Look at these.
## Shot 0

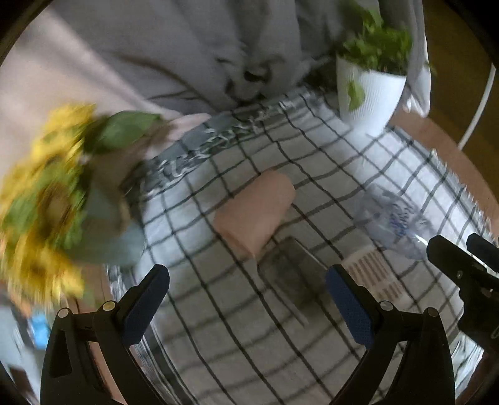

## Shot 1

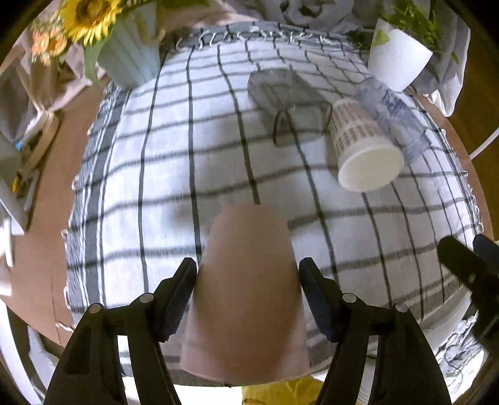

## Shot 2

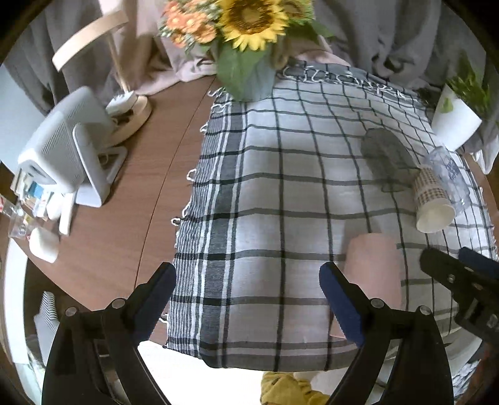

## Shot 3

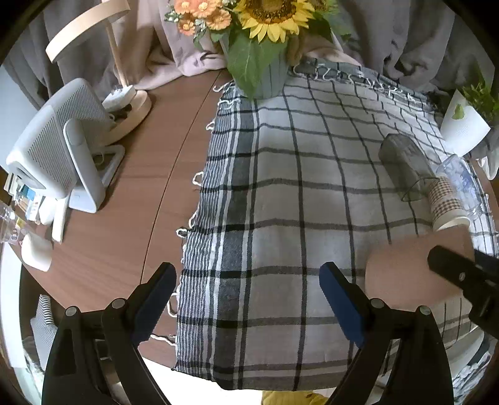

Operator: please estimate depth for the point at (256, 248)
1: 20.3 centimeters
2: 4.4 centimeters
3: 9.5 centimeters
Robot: 1: 20.3 centimeters
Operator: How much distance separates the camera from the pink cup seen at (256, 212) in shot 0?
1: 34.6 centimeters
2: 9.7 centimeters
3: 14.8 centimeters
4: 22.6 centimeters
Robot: 4: 22.6 centimeters
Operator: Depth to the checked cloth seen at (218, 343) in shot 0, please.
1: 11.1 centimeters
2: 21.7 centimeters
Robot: 2: 21.7 centimeters
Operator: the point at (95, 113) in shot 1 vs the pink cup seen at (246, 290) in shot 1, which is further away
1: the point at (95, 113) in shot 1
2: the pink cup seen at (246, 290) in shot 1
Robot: 1: the point at (95, 113) in shot 1
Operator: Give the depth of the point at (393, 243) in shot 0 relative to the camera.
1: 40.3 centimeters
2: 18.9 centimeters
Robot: 2: 18.9 centimeters
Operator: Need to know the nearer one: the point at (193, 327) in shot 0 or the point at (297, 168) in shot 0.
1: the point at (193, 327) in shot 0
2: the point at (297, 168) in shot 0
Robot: 1: the point at (193, 327) in shot 0
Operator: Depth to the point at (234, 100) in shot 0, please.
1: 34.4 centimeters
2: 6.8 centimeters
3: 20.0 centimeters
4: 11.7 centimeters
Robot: 1: 34.4 centimeters
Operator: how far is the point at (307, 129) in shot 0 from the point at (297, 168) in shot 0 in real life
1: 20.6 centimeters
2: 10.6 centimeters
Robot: 2: 10.6 centimeters
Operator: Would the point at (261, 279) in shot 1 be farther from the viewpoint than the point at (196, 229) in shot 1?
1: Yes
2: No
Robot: 2: No
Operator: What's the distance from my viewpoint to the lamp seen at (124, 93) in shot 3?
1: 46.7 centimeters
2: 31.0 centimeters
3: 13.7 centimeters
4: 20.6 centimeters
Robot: 2: 31.0 centimeters
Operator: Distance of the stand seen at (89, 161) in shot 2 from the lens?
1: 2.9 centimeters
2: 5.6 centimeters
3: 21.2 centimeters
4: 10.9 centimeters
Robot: 3: 21.2 centimeters
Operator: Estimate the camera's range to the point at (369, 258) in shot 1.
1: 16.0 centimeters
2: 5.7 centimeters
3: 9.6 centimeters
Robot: 1: 16.0 centimeters
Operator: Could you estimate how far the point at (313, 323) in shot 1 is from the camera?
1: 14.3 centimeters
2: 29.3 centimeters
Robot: 1: 14.3 centimeters
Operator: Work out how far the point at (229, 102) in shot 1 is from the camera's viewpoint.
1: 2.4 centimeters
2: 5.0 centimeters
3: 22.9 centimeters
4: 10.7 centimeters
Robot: 3: 22.9 centimeters
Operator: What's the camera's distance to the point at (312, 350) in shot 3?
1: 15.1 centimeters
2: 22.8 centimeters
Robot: 1: 15.1 centimeters
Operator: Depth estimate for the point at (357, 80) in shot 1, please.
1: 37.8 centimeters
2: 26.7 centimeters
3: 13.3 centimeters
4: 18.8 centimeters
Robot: 2: 26.7 centimeters
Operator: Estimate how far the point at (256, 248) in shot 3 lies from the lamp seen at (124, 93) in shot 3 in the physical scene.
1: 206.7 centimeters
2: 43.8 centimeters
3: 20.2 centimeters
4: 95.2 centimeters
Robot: 2: 43.8 centimeters
